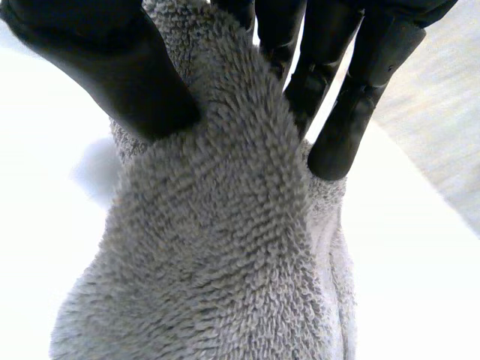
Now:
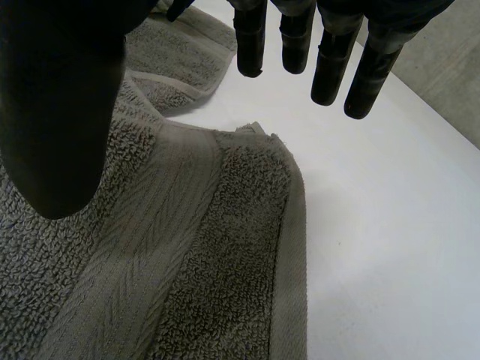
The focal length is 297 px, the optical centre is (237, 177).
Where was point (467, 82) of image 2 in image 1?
[475, 193]
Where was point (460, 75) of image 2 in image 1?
[468, 184]
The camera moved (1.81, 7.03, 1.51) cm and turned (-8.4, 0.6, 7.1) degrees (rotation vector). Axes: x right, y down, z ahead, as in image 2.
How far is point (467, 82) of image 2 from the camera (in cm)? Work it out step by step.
In image 1: (475, 193)
Lens distortion: small
With the camera's turn undone = (475, 193) rotated by (8.4, -0.6, -7.1) degrees = (470, 120)
Disparity in y = 120 - 82 = 38 px
Pixels from centre = 120 - 177 = -57 px
Depth = (focal length * move down - pixels from centre * move ahead) / disparity = (297 * 7.03 - (-57) * 1.51) / 38 = (2087.91 - (-86.07)) / 38 = 2173.98 / 38 = 57.2 cm
